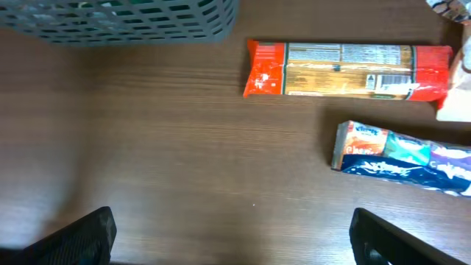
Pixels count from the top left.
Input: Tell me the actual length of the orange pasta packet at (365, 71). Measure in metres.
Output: 0.276
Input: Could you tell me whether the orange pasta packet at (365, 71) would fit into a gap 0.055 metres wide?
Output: no
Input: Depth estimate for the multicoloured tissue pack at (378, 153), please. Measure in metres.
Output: 0.314
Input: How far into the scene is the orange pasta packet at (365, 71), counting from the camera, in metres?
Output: 0.348
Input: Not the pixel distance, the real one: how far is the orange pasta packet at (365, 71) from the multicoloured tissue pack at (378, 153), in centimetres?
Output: 12.3
